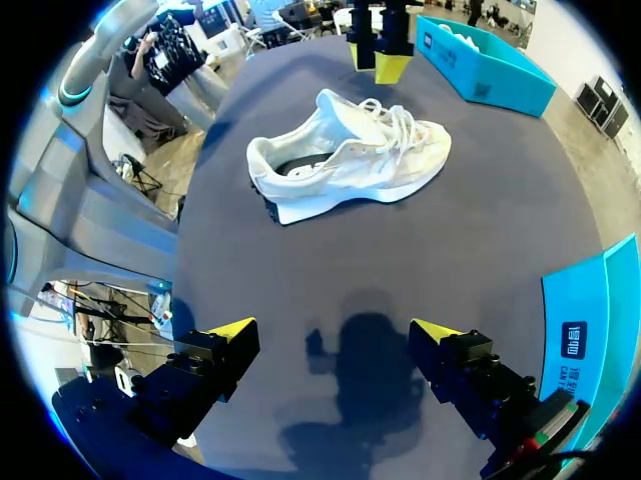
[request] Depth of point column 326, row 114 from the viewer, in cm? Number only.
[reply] 23
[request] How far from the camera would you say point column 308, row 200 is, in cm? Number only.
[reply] 26
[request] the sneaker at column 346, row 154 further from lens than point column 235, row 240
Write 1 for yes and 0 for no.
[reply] 0
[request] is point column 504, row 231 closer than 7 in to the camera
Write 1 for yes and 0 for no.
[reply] 0
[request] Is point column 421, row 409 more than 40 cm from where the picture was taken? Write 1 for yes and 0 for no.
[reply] 0
